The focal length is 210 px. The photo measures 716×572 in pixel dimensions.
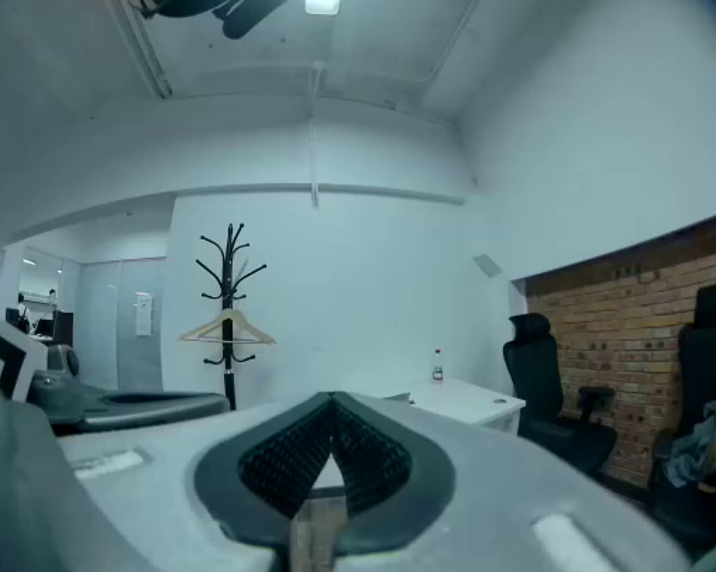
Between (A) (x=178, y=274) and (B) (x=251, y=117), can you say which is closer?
(A) (x=178, y=274)

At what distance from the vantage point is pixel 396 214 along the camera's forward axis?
1.584 m

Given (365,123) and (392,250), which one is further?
(365,123)

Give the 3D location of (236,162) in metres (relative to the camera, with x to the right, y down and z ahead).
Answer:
(-0.885, -0.924, 1.287)

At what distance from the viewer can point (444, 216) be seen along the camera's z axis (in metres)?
1.707

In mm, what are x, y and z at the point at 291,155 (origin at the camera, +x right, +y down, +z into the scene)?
(-489, -995, 1407)

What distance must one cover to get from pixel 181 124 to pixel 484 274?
295.8cm

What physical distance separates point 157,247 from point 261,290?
2.746 meters

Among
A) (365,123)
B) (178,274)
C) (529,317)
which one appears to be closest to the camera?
(178,274)

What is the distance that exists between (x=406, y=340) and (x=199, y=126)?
7.920 feet

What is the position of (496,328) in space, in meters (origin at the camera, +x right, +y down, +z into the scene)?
(1.132, 0.348, 1.589)

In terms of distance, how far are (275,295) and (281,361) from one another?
41.1cm

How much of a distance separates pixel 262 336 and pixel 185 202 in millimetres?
1177

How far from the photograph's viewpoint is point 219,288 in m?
1.169

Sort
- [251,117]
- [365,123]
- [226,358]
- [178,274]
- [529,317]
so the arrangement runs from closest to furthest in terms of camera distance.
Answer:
[226,358] < [178,274] < [529,317] < [251,117] < [365,123]

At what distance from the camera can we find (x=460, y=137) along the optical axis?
74.14 inches

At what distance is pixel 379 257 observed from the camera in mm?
1478

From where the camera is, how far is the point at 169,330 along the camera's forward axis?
3.390ft

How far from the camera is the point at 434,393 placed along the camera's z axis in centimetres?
115.5

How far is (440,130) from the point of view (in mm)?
1863

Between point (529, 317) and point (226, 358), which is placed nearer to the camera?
point (226, 358)

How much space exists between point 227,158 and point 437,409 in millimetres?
2102

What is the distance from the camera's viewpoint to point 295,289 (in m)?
1.296
